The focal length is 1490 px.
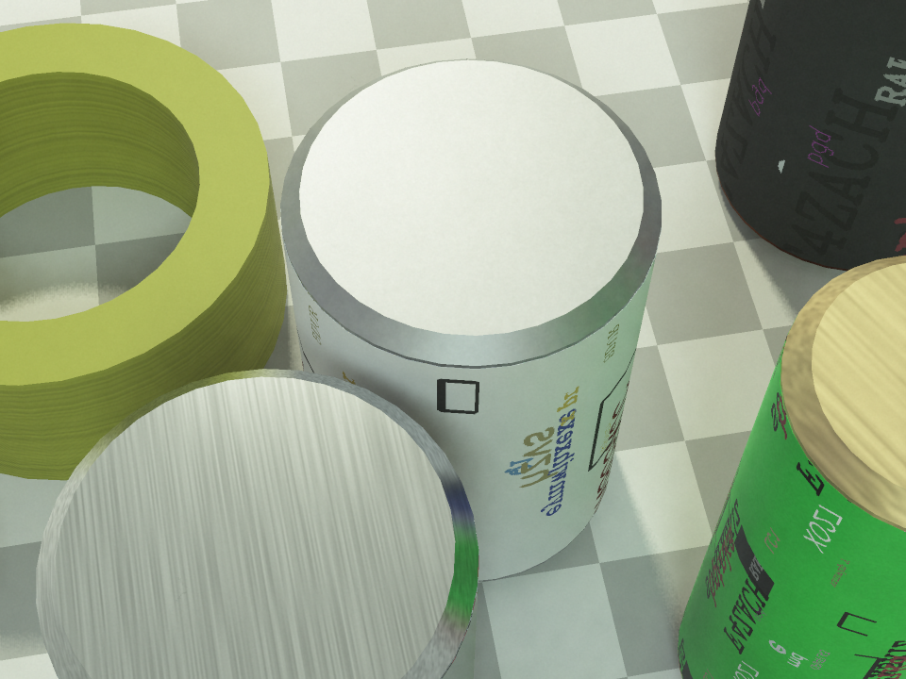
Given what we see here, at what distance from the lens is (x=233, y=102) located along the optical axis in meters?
0.378

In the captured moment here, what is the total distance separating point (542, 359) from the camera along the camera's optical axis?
0.272 m

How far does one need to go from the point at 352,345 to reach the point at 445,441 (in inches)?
1.23

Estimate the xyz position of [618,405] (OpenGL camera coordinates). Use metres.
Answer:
(0.036, -0.014, -0.321)

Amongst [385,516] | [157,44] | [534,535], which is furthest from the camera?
[157,44]

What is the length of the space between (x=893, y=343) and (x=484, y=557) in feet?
0.434

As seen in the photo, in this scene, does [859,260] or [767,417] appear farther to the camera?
[859,260]

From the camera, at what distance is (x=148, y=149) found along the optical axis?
403 millimetres

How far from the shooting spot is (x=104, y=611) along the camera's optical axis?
9.48 inches

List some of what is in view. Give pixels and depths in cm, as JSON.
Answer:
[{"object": "can", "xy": [480, 280], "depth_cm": 27.5}]

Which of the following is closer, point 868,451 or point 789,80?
point 868,451

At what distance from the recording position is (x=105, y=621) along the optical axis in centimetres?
24.0

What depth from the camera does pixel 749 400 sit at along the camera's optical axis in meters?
0.388

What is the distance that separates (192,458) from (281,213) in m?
0.056

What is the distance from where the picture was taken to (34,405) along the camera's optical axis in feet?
1.123

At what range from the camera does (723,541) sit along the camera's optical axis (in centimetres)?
29.1

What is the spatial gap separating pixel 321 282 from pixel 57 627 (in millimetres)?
78

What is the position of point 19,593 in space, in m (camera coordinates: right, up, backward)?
(-0.104, -0.061, -0.359)
